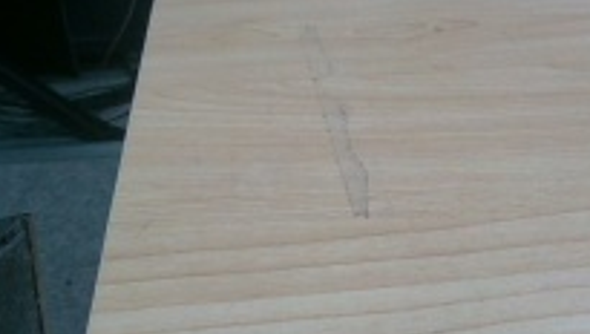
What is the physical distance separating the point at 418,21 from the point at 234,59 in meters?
0.095

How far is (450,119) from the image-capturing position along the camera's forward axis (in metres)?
0.250

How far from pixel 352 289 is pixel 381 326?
16 millimetres

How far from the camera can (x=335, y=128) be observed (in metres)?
0.247

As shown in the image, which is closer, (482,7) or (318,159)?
(318,159)

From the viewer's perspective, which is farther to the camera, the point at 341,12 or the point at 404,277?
the point at 341,12

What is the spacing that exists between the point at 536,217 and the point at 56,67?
3.355 feet

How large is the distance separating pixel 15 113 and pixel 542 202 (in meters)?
1.024

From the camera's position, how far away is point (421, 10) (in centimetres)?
32.9

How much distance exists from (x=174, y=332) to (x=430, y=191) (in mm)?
100

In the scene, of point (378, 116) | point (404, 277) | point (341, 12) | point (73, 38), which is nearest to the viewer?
point (404, 277)

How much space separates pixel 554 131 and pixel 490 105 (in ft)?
0.090

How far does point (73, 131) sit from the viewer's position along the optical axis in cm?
100.7

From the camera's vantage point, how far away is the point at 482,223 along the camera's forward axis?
20.2cm

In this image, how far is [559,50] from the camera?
0.956ft

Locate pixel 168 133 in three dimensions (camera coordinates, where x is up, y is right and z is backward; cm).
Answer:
(1.3, -5.0, -24.8)

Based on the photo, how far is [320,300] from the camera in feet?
0.584

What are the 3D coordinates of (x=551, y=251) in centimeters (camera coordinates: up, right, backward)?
(-2.6, 7.9, -19.1)

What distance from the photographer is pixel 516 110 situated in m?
0.254

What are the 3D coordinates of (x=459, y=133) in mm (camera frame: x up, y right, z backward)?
(12, 63, -243)

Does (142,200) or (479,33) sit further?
(479,33)

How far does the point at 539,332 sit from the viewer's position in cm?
16.7

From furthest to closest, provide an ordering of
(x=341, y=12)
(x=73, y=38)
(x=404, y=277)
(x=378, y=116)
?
(x=73, y=38), (x=341, y=12), (x=378, y=116), (x=404, y=277)
